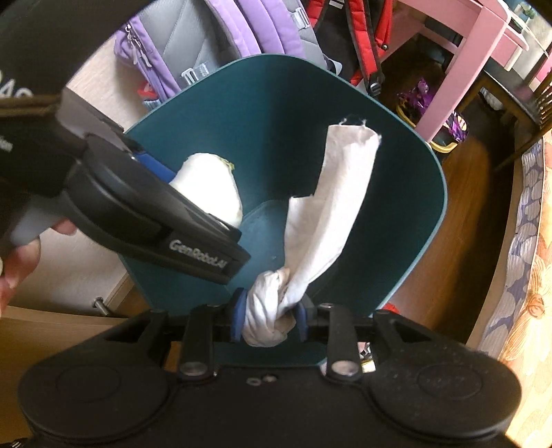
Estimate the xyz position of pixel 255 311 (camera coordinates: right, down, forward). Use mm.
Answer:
(-8, 36, 117)

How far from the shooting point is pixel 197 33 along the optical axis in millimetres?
269

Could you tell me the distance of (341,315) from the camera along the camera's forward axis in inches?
3.48

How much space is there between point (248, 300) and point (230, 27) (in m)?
0.335

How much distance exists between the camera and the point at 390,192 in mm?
222

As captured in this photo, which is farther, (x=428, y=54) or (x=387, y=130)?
(x=428, y=54)

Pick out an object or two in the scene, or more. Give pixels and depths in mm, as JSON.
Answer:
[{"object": "table leg", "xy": [459, 79], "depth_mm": 365}]

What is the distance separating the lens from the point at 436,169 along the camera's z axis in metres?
0.159

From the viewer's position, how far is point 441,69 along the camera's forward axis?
111.6 centimetres

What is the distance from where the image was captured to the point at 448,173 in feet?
2.953

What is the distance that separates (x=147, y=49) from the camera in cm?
24.8

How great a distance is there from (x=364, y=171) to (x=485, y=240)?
1122mm

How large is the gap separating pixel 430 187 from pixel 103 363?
21.3cm

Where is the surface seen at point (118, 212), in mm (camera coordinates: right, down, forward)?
(-46, -7, 67)

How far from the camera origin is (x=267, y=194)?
17.15 inches

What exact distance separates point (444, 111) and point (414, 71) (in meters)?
0.966

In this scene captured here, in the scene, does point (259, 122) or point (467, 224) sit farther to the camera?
point (467, 224)
